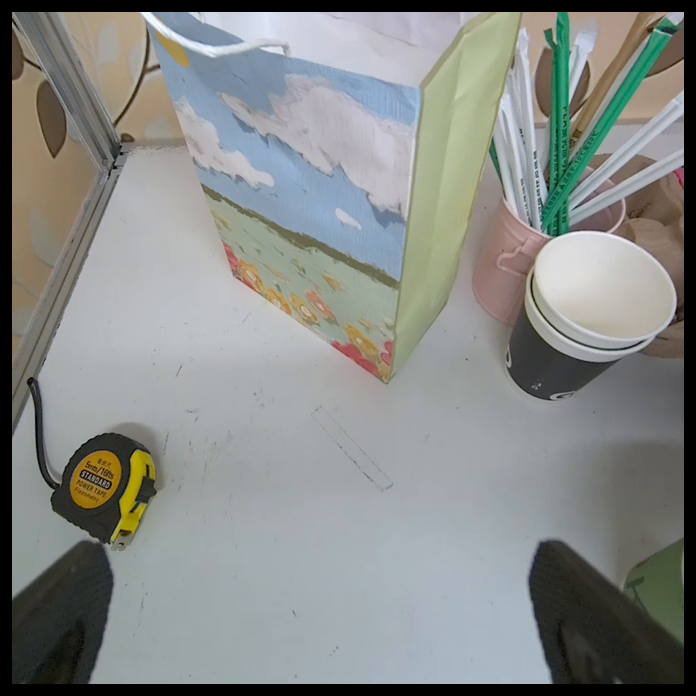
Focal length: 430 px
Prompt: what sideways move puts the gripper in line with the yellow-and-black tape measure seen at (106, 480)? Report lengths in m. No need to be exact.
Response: 0.17 m to the left.

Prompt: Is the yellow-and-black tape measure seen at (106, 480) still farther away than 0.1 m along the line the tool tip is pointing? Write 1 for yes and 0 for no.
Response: 1

